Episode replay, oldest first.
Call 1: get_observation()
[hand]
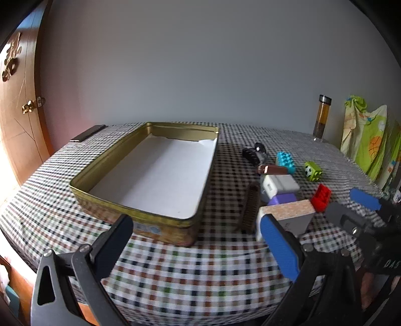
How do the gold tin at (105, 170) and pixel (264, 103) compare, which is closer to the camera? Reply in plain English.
That's the gold tin at (105, 170).
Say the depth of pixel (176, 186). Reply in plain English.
Its depth is about 0.247m.
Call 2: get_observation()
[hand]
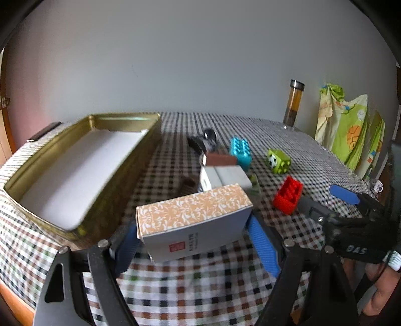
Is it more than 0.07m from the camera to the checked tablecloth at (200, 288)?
Yes.
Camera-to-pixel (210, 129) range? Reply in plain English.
The depth is 0.278m.
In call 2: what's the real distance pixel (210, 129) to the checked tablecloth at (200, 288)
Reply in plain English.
The distance is about 0.251m.
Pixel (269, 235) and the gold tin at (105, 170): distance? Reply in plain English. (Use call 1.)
0.280m or so.
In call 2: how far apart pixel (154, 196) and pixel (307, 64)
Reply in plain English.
Around 0.808m.
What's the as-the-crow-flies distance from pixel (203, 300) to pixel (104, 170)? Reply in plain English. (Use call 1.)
Around 0.261m.
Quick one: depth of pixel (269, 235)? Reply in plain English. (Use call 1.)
Maybe 0.087m.
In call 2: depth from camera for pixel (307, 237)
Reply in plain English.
The depth is 0.142m.
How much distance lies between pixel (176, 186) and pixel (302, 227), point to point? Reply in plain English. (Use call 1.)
Looks like 0.201m.
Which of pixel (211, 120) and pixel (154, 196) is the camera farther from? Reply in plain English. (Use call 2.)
Pixel (211, 120) is the farther one.
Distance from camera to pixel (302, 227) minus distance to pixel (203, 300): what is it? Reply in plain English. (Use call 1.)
0.048m farther.
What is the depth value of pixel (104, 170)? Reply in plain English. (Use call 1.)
0.251m.
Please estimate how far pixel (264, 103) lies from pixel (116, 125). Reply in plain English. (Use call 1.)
That's roughly 0.612m.
